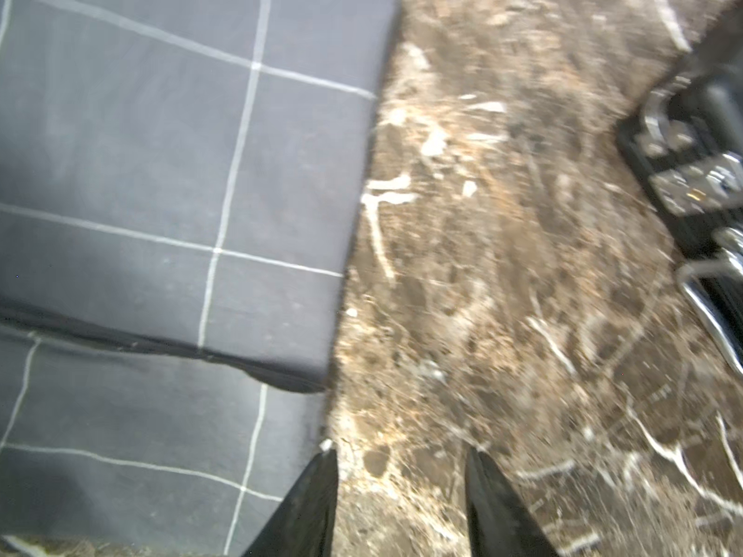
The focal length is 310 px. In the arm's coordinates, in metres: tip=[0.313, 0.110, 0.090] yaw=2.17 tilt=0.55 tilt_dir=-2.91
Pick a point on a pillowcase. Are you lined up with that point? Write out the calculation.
Pillowcase: pixel (125, 192)
Where the gripper would land: (368, 388)
Offset right in the picture ≈ -0.116 m
Offset up in the picture ≈ 0.091 m
Picture right, in the arm's axes = (cos(yaw), sin(yaw)) = (cos(2.17), sin(2.17)) = (-0.564, 0.826)
Picture up, in the arm's axes = (-sin(yaw), cos(yaw)) = (-0.826, -0.564)
Move = offset right × picture right + offset up × picture up = -0.116 × (-0.564, 0.826) + 0.091 × (-0.826, -0.564) = (-0.010, -0.147) m
New position = tip + move = (0.313, 0.110) + (-0.010, -0.147) = (0.303, -0.037) m
Distance to move = √((-0.010)² + (-0.147)²) = 0.147 m
Lined up (within 0.02 m)? 0.147 ≥ 0.02, so no
